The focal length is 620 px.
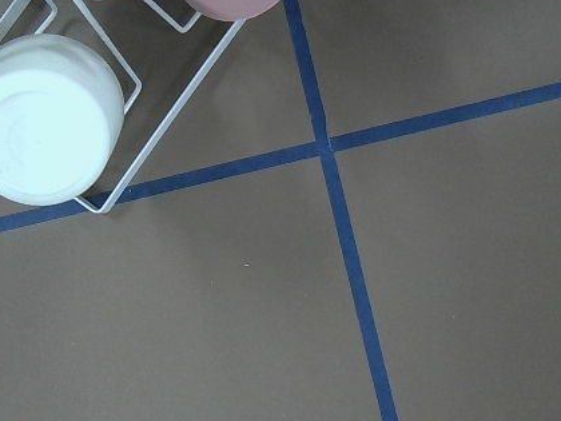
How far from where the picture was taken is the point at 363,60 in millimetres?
410

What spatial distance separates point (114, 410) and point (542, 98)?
0.348 meters

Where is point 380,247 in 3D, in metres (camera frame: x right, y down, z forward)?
(0.065, 0.024, 0.408)

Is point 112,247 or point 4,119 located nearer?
point 4,119

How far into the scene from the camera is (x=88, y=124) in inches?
10.14

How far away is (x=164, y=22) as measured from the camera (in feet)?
1.357

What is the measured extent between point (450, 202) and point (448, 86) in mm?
76

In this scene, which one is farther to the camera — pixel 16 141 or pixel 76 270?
pixel 76 270

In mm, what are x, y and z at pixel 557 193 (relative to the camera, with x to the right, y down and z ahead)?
(177, -11, 404)

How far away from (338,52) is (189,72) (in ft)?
0.328

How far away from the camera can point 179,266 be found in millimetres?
413

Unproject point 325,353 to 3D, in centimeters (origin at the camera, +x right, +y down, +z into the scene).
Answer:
(2.9, 9.4, 40.9)

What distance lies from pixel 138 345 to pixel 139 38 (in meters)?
0.206

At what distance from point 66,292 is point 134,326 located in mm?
52

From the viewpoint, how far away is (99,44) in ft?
1.362

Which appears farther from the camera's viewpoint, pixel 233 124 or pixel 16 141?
pixel 233 124

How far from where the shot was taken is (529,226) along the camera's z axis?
404 mm

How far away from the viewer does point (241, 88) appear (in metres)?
0.412

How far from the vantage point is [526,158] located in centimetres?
40.5

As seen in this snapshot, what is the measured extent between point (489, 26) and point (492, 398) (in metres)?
0.241

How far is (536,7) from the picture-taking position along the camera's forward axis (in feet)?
1.329
